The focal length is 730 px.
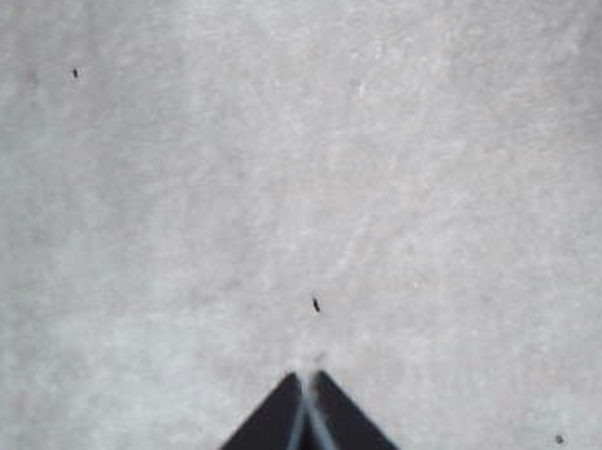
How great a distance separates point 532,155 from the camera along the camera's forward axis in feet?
0.88

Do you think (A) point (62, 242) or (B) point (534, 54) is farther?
(A) point (62, 242)

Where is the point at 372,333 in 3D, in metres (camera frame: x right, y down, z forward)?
(0.028, 0.043, 0.287)

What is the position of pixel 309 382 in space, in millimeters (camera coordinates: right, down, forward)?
(3, 62, 285)

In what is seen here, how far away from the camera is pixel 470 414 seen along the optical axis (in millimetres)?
269

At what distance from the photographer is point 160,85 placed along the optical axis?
1.101 ft

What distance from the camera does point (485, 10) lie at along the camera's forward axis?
0.916 ft

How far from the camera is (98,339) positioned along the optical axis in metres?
0.34

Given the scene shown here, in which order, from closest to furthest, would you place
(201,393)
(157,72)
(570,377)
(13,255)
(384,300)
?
(570,377), (384,300), (201,393), (157,72), (13,255)

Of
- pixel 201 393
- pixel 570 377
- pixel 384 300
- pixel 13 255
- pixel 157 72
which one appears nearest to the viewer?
pixel 570 377

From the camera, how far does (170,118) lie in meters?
0.33

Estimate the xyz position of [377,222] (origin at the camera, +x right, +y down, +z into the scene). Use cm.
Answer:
(3.0, -0.1, 29.0)

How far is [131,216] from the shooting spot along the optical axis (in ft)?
1.10

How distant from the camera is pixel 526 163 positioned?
0.880 ft

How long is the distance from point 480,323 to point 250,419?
17.9 cm

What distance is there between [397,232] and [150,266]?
0.12 meters

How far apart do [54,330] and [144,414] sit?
2.47 inches

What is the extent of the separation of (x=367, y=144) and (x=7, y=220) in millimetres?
188

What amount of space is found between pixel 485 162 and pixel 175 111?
14.0 cm

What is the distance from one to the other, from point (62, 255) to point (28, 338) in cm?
4.4

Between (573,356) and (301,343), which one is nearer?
(573,356)

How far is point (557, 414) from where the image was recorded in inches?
10.11

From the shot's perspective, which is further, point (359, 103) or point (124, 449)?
point (124, 449)
